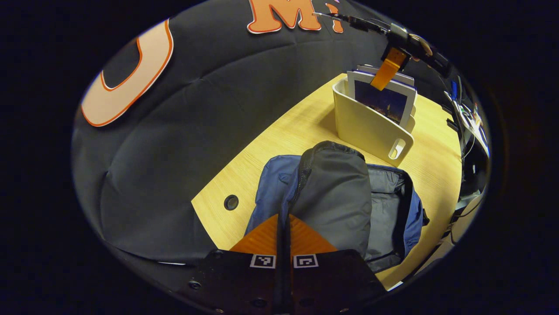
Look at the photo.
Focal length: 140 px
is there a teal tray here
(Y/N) N
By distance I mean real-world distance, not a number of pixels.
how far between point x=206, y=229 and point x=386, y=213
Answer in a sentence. Measured point to point, point x=206, y=229 and point x=386, y=213 are 21.2 inches apart.
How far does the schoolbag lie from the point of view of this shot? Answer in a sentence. The estimated depth of the schoolbag from the camera is 9.1 inches.
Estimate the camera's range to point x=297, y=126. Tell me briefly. Point x=297, y=126 lies at roughly 19.4 inches from the camera.
